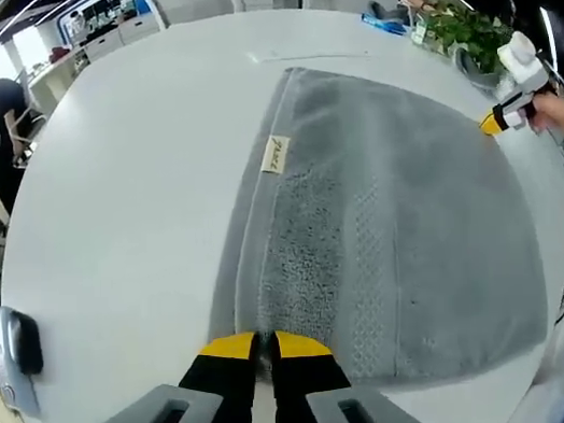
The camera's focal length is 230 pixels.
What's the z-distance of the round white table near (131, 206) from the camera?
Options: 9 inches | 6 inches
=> 6 inches
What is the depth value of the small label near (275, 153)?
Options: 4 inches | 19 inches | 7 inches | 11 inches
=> 7 inches
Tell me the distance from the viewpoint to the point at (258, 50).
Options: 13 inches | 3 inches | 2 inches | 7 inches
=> 13 inches
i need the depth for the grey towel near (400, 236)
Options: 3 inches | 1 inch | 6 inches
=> 6 inches
